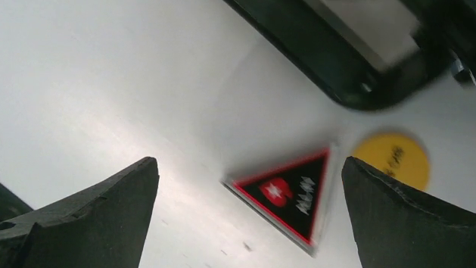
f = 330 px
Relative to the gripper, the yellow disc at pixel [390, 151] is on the right.
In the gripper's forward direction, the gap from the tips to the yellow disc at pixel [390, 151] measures 2.4 centimetres.
